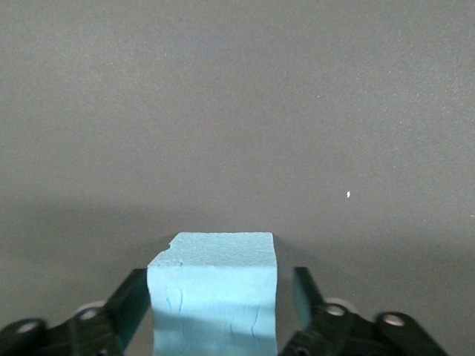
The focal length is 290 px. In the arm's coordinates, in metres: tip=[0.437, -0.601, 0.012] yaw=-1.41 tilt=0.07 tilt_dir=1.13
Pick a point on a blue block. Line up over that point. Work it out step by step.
Blue block: pixel (214, 297)
Going straight down, the gripper lands at: (221, 289)
Gap right in the picture ≈ 0.001 m
Gap up in the picture ≈ 0.012 m, after correcting for the viewing angle (in raw pixels, the point is below the landing spot)
Picture right, in the arm's axes = (cos(yaw), sin(yaw)) = (cos(-1.41), sin(-1.41)) = (0.160, -0.987)
Picture up, in the arm's axes = (-sin(yaw), cos(yaw)) = (0.987, 0.160)
Move = gap right × picture right + gap up × picture up = 0.001 × (0.160, -0.987) + 0.012 × (0.987, 0.160) = (0.012, 0.001) m
Goal = tip + move = (0.437, -0.601) + (0.012, 0.001) = (0.449, -0.600) m
Distance to move = √(0.012² + 0.001²) = 0.012 m
Lined up to begin with (within 0.02 m)? 0.012 < 0.02, so yes
